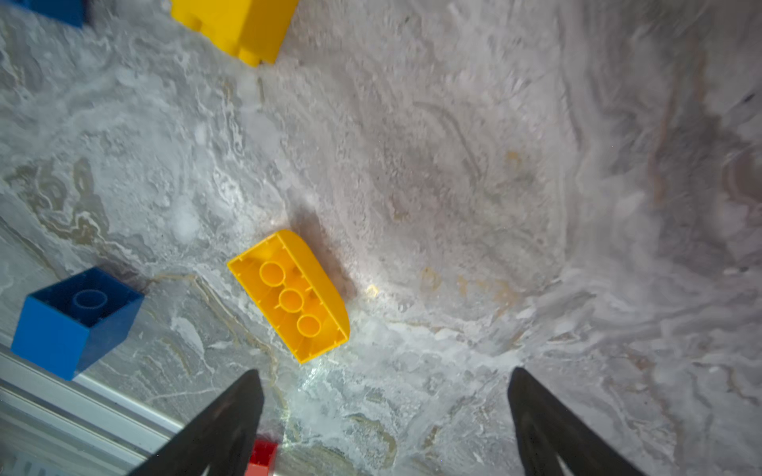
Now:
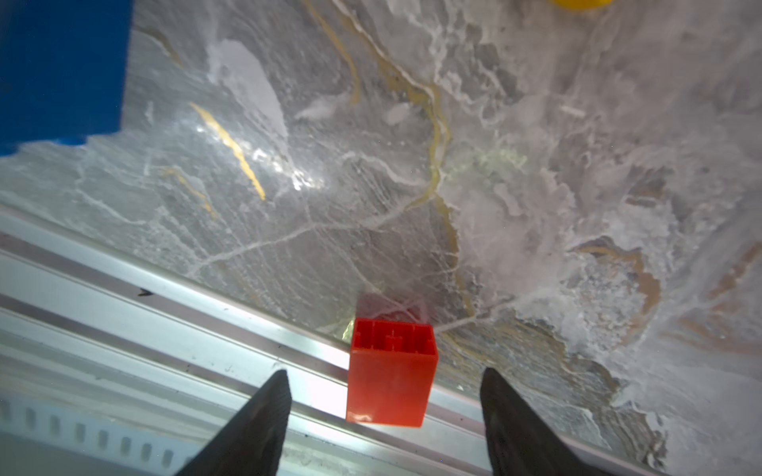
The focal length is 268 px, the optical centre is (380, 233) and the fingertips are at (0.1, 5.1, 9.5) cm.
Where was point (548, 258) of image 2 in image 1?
[334, 419]
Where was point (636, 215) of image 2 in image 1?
[373, 406]
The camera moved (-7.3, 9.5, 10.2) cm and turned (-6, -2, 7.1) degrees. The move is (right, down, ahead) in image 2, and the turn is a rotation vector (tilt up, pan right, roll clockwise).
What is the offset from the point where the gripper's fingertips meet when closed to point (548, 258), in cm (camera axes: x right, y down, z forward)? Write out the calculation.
Same point in image 1: (334, 419)
Lens distortion: small
With the camera's turn undone = (334, 419) rotated by (6, 2, -7.1) degrees = (366, 383)
Shift in x = 366 - 548 = -182 px
Pixels from centre = 366 - 380 = -14 px
Depth = (focal length · move right - pixels from centre · move ahead) / shift = (268 · (-7.3) - (-14) · 10.2) / (-182) = (-1956.4 - (-142.8)) / (-182) = -1813.6 / (-182) = 10.0 cm
Right of the camera = (x - centre x) · depth / focal length = (548 - 380) · 10.0 / 268 = 6.3 cm
Down from the camera = (y - centre y) · depth / focal length = (258 - 233) · 10.0 / 268 = 0.9 cm
Offset = (right, down, depth) - fingertips = (6.3, 0.9, 10.0) - (0.1, 5.1, 9.5) = (6.2, -4.2, 0.5) cm
Would the fingertips close on that exact spot? no
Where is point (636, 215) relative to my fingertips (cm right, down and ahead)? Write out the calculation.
Same point in image 1: (373, 406)
Lens distortion: small
With the camera's turn undone = (373, 406) rotated by (6, 2, -7.1) degrees = (401, 368)
Shift in x = 401 - 636 = -235 px
Pixels from centre = 401 - 380 = 21 px
Depth = (focal length · move right - pixels from centre · move ahead) / shift = (268 · (-7.3) - 21 · 10.2) / (-235) = (-1956.4 - 214.2) / (-235) = -2170.6 / (-235) = 9.2 cm
Right of the camera = (x - centre x) · depth / focal length = (636 - 380) · 9.2 / 268 = 8.8 cm
Down from the camera = (y - centre y) · depth / focal length = (215 - 233) · 9.2 / 268 = -0.6 cm
Offset = (right, down, depth) - fingertips = (8.8, -0.6, 9.2) - (0.1, 5.1, 9.5) = (8.7, -5.7, -0.3) cm
Would the fingertips close on that exact spot? no
